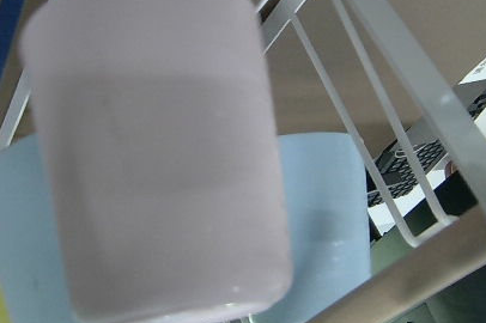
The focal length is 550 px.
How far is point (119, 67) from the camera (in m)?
0.130
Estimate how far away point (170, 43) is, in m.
0.132
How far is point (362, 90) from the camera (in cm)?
44.0
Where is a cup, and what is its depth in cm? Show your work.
Position in the image: (145, 64)
Endpoints: (46, 169), (275, 128)
Size in the image = √((275 − 46)² + (169 − 128)²) = 233 px
True size ≈ 6.0 cm
Distance from the camera = focal length × true size ÷ size in the image = 550 × 6.0 ÷ 233 = 14.2 cm
